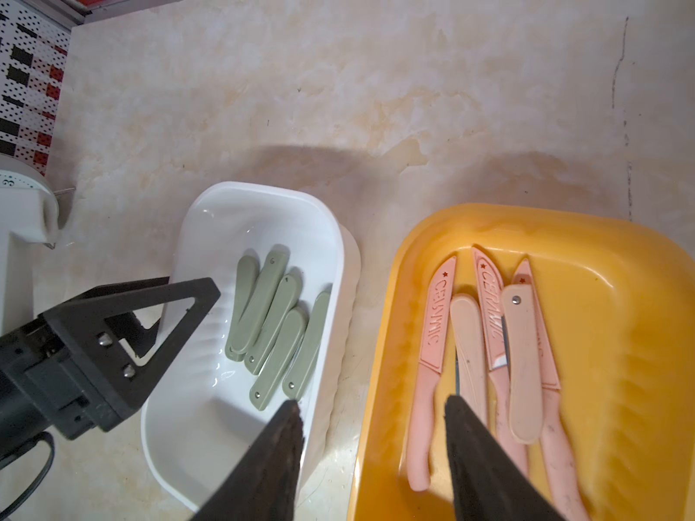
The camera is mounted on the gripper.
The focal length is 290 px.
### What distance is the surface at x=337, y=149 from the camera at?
The surface at x=337, y=149 sits about 29.5 centimeters away.

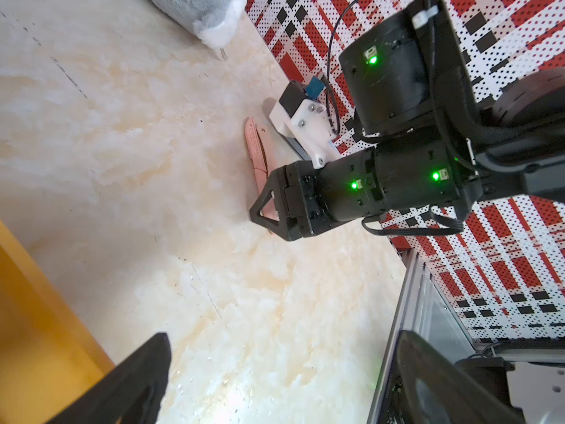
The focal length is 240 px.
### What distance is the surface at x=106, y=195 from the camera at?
The surface at x=106, y=195 sits about 20.3 centimeters away.

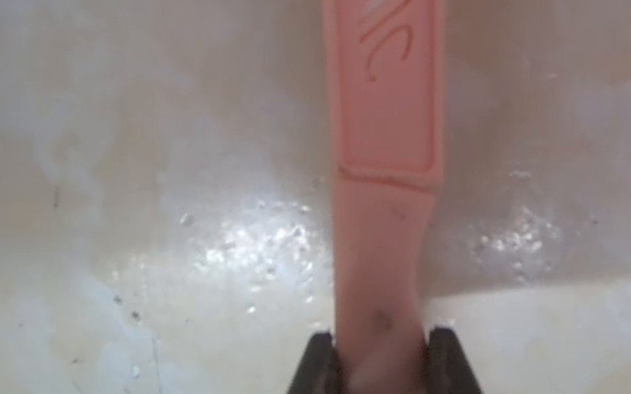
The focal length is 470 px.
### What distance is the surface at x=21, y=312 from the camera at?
The surface at x=21, y=312 sits about 13.3 centimeters away.

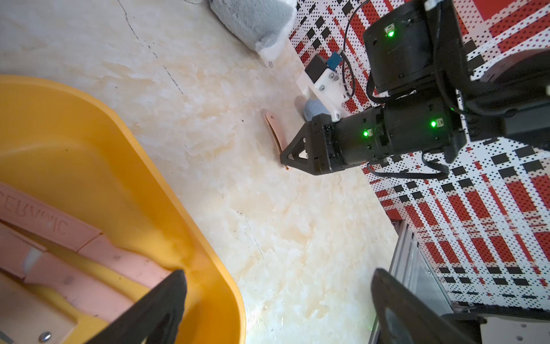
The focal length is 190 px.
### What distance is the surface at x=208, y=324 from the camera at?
The surface at x=208, y=324 sits about 17.4 centimeters away.

